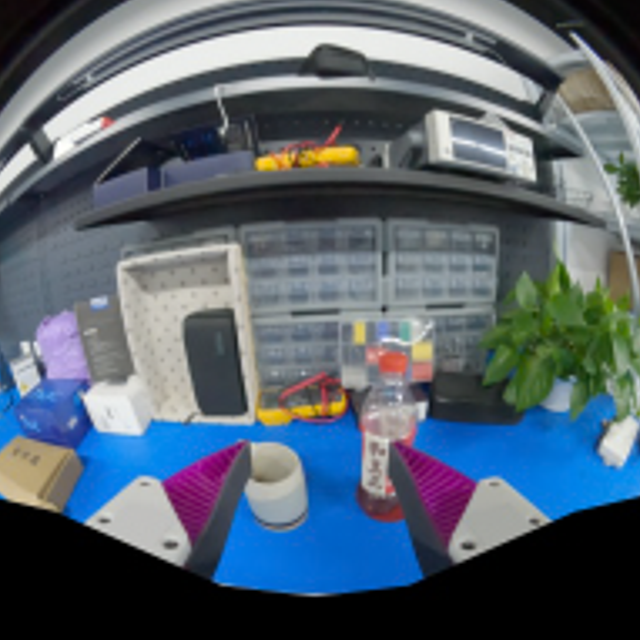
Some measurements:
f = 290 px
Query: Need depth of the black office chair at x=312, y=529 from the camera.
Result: I can't spot any black office chair.
Query: Could you check which is nearer to the camera, the smooth bright blue tabletop at x=142, y=467 or the spot at pixel x=152, y=313?
Result: The smooth bright blue tabletop at x=142, y=467.
Query: I want to know how far the spot at pixel x=474, y=145 is from the camera.
Result: 332 mm.
